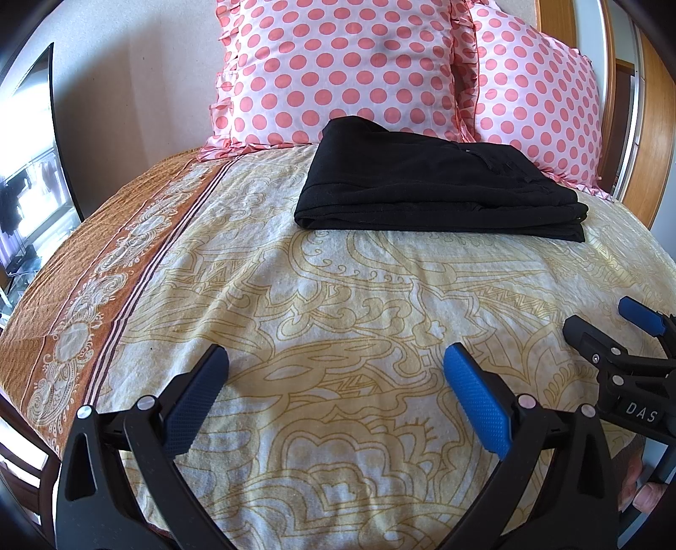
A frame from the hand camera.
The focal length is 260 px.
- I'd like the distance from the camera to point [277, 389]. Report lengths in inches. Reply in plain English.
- Somewhere near 4.0 in.
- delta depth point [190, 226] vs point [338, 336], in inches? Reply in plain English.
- Depth difference is 3.1 in.
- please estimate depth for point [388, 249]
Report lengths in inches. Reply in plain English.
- Its depth is about 6.8 in.
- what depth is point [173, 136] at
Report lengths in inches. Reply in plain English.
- Point [173, 136] sits about 18.6 in away.
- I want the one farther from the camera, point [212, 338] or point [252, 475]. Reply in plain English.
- Point [212, 338] is more distant.
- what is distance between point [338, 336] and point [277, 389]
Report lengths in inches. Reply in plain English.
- Estimated: 1.5 in.
